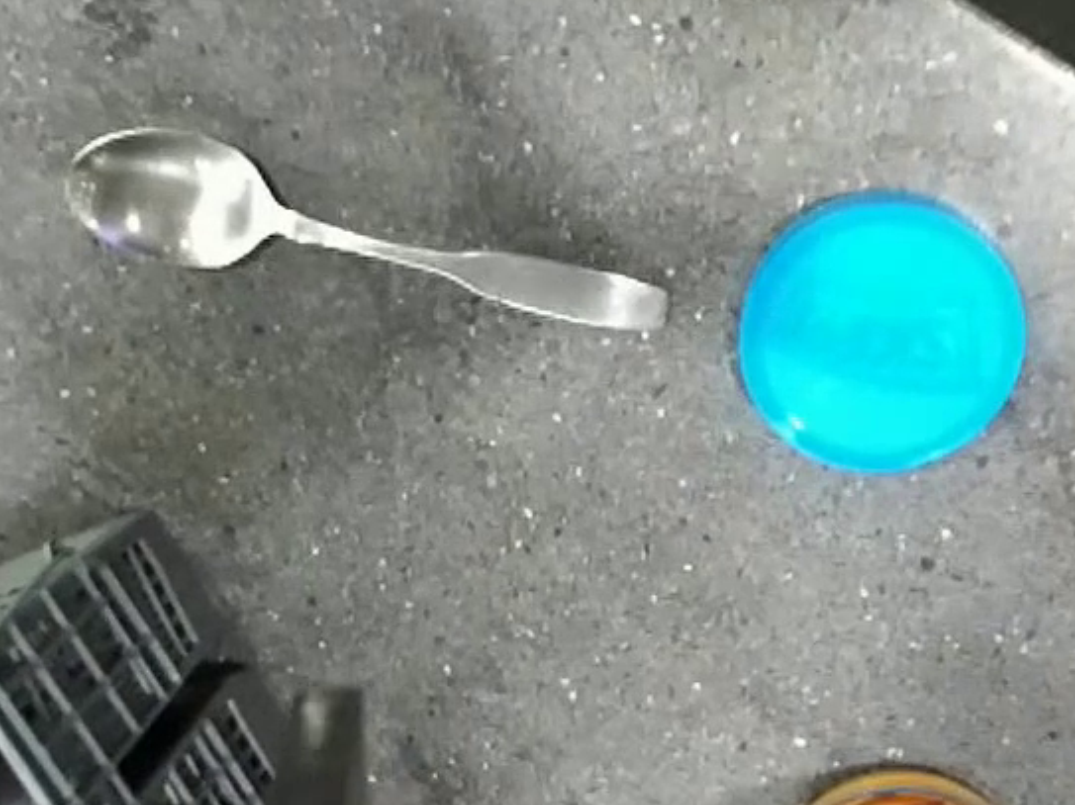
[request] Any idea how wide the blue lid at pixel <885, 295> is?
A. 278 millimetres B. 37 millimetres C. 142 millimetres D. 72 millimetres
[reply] D
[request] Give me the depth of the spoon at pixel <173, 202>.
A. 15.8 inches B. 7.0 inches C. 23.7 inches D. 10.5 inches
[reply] A
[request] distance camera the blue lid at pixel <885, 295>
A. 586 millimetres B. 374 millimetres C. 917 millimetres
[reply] B
